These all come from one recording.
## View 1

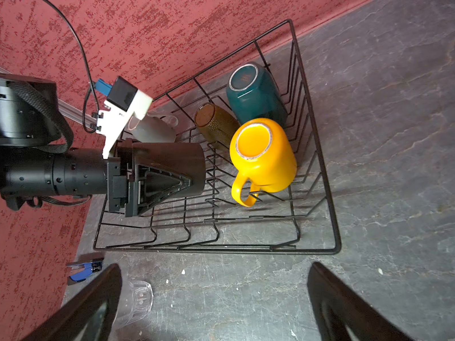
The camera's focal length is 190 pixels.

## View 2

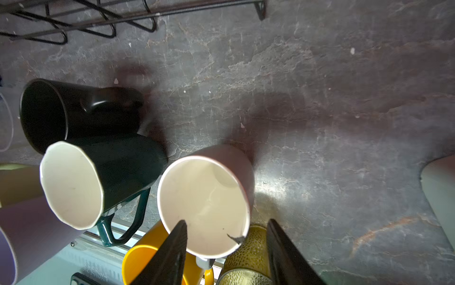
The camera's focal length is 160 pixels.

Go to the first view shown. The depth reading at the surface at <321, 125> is 35 cm.
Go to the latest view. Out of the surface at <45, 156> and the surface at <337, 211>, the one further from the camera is the surface at <337, 211>.
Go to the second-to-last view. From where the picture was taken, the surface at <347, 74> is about 36 cm away.
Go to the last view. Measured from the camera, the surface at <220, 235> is 14 cm away.
